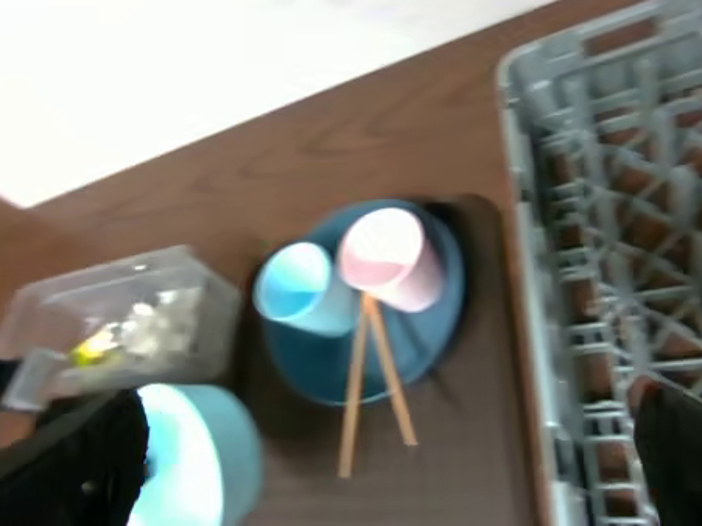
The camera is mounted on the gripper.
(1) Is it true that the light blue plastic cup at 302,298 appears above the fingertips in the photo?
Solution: yes
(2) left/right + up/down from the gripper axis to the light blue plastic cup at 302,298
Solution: left 7.6 centimetres and down 17.7 centimetres
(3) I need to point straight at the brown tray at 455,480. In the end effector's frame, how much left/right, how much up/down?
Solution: right 5.8 centimetres and down 26.3 centimetres
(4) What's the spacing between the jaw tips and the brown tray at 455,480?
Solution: approx. 34.3 centimetres
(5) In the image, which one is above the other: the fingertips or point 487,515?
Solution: the fingertips
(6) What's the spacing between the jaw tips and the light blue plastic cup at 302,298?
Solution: approx. 39.5 centimetres
